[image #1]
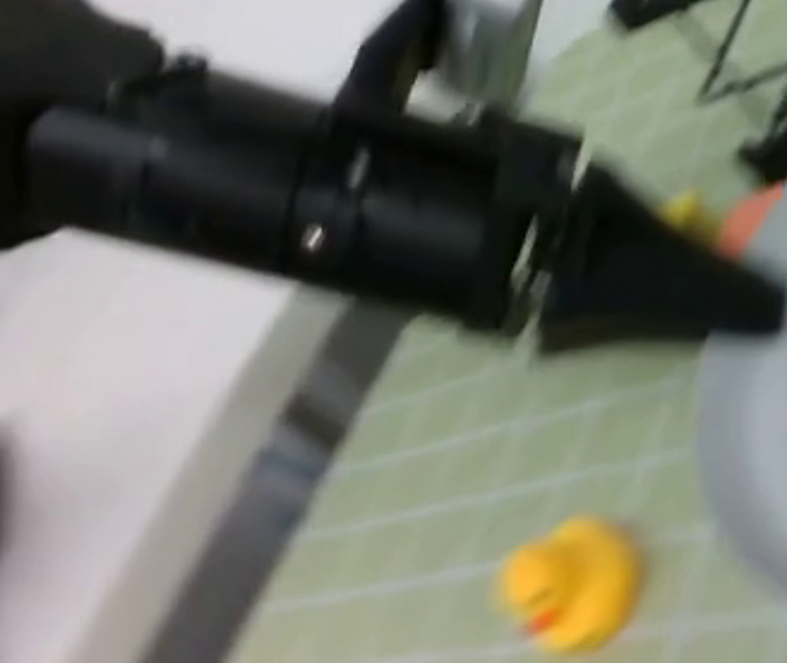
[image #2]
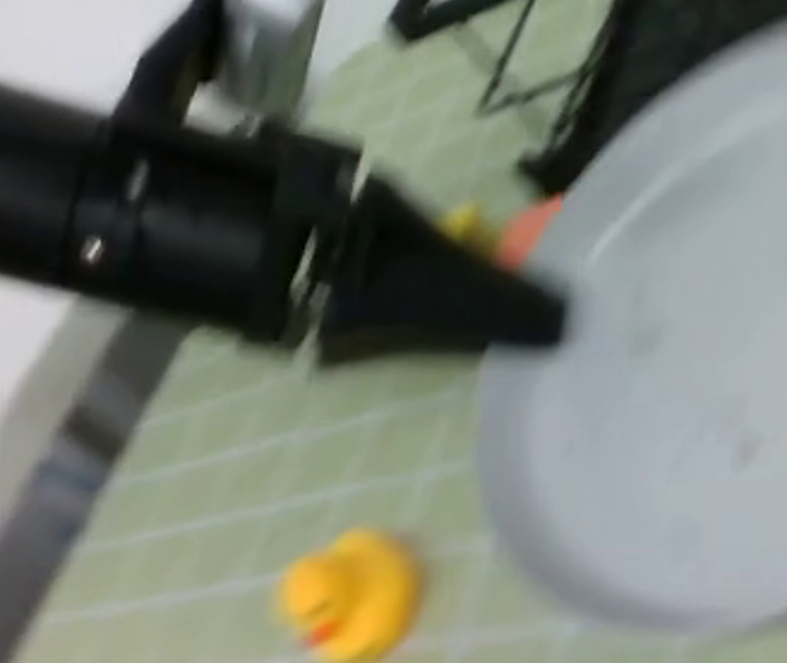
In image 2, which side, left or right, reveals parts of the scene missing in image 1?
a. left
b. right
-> b
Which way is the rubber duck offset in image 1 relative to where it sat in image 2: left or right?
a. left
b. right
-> b
